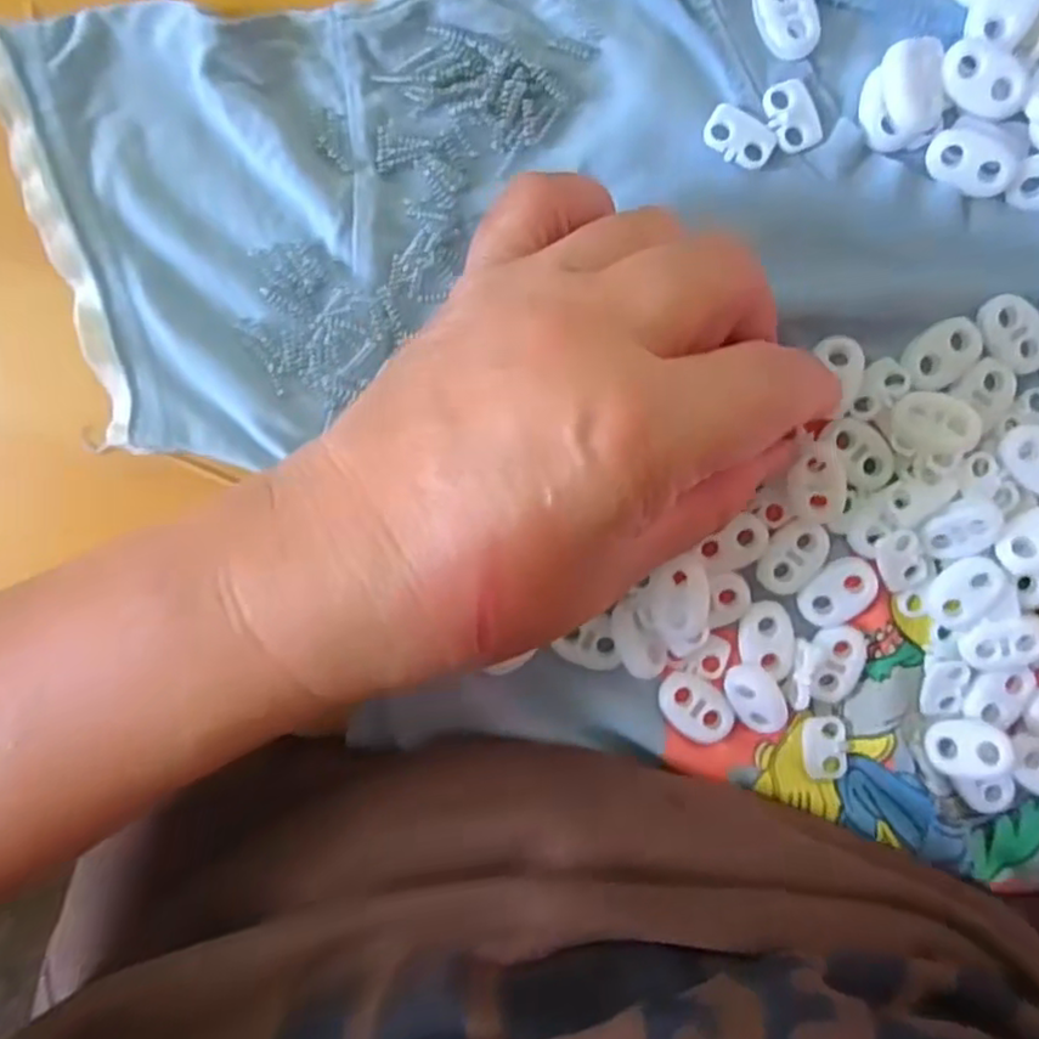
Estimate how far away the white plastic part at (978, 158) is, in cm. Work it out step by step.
Endpoints: (924, 162), (1020, 162)
Real size ~ 2.5 cm
Size in the image = 1020 - 924 = 96 px
Focal length ~ 760 px
Distance = focal length * real size / size in the image = 760 * 2.5 / 96 = 19.8 cm
